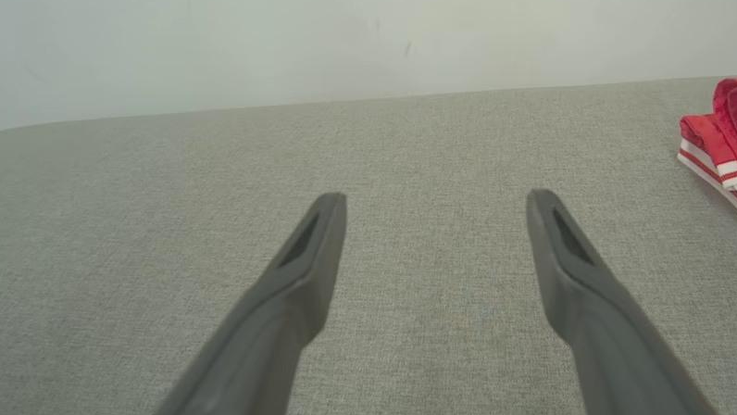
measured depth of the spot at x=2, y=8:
71.2 cm
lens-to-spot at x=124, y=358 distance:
26.6 cm
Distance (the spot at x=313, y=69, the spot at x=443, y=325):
50.9 cm
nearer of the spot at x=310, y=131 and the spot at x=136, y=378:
the spot at x=136, y=378
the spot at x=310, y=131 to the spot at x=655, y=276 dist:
31.4 cm
